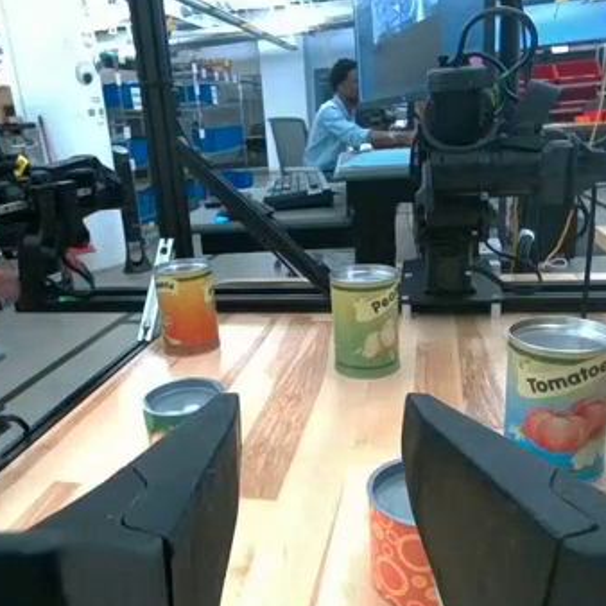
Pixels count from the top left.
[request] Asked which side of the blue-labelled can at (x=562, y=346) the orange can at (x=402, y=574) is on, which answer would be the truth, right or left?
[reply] left
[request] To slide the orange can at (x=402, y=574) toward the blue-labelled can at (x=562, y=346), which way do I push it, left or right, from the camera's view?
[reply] right
